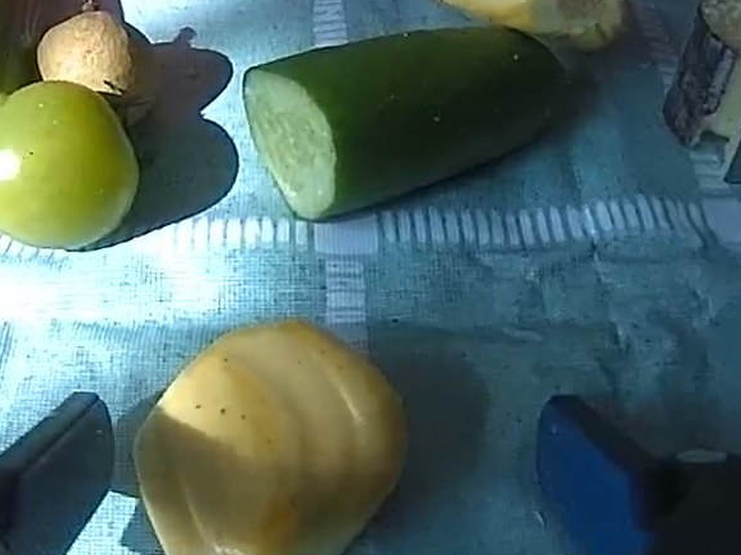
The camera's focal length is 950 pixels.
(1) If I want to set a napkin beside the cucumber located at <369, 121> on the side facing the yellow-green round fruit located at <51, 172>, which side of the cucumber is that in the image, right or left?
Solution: Left.
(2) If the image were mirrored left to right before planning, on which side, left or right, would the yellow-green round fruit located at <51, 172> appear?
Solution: Right.
